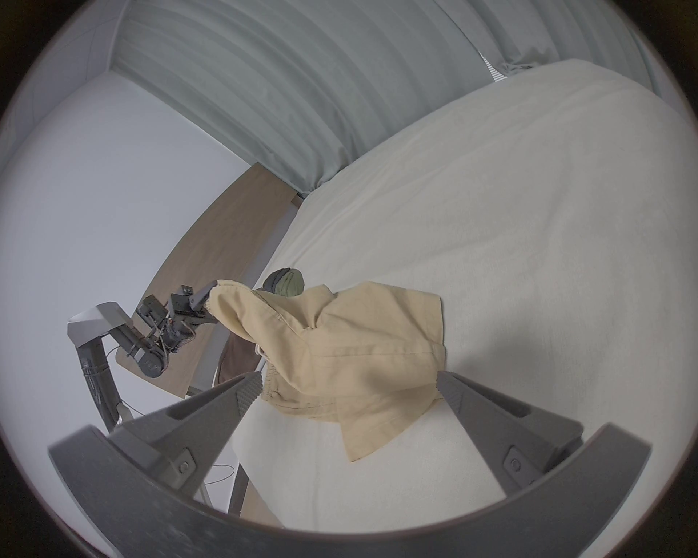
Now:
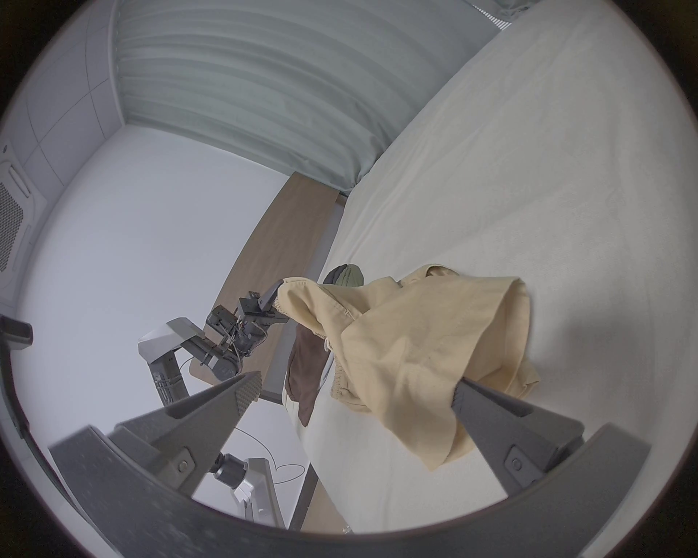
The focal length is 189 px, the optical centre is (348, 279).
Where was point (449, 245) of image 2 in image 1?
[386, 269]
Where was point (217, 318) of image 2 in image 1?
[148, 309]
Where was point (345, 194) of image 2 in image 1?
[302, 196]
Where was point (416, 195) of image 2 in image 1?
[367, 216]
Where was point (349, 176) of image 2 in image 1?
[310, 179]
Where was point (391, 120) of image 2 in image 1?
[364, 136]
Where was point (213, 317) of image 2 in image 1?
[143, 307]
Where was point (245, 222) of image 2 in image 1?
[195, 204]
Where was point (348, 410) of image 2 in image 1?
[277, 412]
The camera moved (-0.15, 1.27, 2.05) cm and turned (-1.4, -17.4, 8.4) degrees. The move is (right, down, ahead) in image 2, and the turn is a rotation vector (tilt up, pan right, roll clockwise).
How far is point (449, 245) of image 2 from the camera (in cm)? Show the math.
In image 1: (386, 269)
Lens distortion: too large to triangulate
Depth by eye ≈ 27.3 cm
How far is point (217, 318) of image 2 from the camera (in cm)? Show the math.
In image 1: (148, 309)
Lens distortion: too large to triangulate
Depth by eye ≈ 35.8 cm
